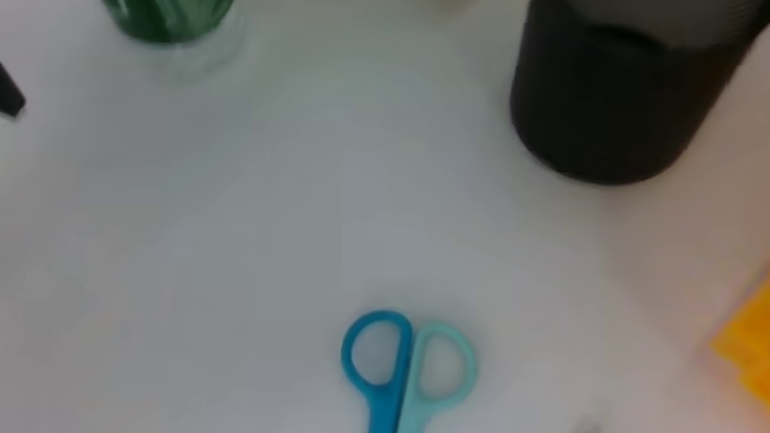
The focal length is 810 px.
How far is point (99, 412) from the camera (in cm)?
31.3
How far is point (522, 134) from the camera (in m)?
0.346
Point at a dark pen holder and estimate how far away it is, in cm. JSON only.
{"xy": [650, 7], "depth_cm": 32.6}
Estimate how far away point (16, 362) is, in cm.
32.4
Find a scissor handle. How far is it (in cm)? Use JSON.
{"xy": [382, 396], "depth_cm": 30.7}
